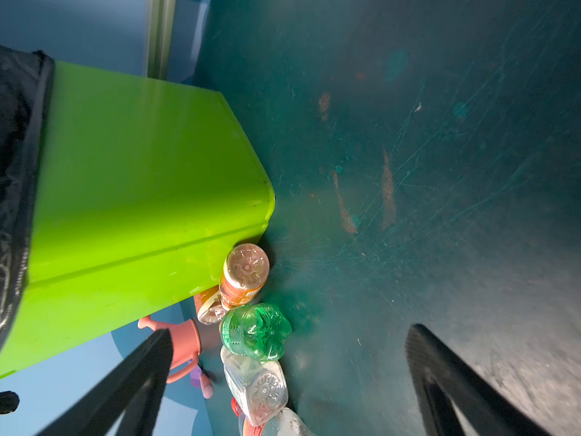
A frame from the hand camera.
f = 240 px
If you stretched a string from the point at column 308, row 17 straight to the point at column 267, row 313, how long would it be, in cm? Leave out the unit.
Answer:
30.3
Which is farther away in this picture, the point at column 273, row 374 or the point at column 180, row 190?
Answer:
point at column 273, row 374
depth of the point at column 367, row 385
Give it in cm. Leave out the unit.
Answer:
24.4
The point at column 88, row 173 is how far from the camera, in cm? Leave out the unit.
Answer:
19.9
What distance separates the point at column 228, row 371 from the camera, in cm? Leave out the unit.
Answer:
36.7
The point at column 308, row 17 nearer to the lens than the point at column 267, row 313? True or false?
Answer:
True.
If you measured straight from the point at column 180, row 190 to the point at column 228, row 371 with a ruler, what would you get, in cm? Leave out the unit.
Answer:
26.8
